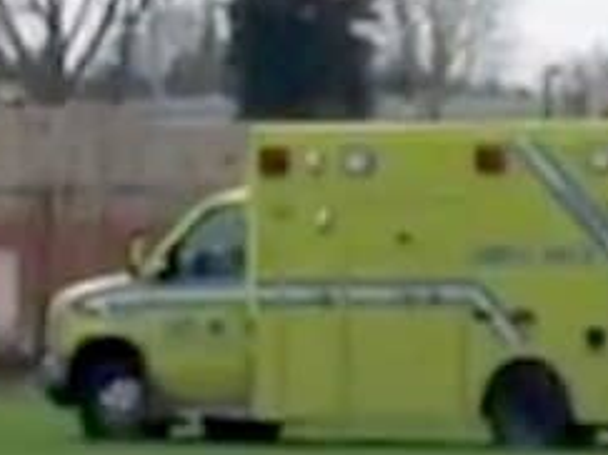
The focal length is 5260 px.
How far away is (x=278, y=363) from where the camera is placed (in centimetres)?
4331

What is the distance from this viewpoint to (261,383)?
4350 centimetres

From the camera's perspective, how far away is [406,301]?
42.6 metres

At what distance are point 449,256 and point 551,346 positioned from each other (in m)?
1.11

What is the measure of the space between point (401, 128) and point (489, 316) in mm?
1955

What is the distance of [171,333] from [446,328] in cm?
293

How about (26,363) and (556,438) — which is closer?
(556,438)

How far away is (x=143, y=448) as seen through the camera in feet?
139

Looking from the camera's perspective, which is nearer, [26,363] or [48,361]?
[48,361]

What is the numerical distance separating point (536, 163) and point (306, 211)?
6.89 feet

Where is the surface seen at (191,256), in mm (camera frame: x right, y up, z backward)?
(-952, -244, -44664)

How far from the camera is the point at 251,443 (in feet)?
144

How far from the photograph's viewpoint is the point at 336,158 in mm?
42854

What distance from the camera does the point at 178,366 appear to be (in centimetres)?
4429

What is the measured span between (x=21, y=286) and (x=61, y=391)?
2358 centimetres

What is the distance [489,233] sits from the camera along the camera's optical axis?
42291mm

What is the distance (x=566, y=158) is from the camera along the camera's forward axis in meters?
41.9

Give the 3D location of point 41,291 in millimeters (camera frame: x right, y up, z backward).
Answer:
(-3224, -784, -64925)

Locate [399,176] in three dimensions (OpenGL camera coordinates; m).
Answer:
(0.77, 0.42, -42.67)

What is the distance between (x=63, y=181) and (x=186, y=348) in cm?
2802

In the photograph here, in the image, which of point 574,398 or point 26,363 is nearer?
point 574,398
